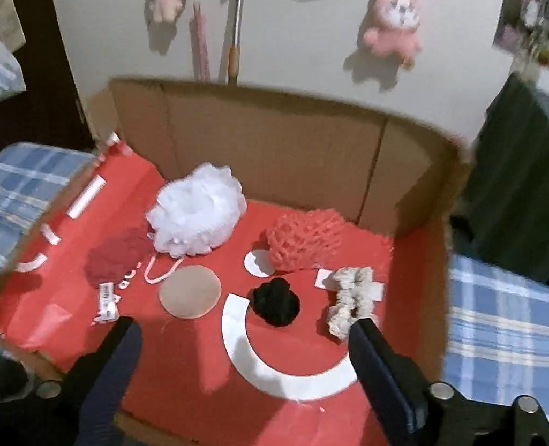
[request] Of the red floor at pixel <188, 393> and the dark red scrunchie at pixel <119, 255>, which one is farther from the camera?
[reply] the dark red scrunchie
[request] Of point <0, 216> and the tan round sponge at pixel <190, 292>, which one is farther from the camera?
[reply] point <0, 216>
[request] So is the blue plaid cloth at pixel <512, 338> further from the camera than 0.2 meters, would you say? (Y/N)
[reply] Y
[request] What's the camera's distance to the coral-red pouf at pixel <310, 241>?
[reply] 0.274 meters
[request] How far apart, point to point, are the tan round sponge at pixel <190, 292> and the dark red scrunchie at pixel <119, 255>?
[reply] 0.077 meters
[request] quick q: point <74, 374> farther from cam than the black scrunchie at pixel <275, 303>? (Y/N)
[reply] N
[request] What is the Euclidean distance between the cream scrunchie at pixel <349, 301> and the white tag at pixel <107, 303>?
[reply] 0.212 meters
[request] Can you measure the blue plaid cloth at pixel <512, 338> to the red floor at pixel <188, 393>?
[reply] 0.323 meters
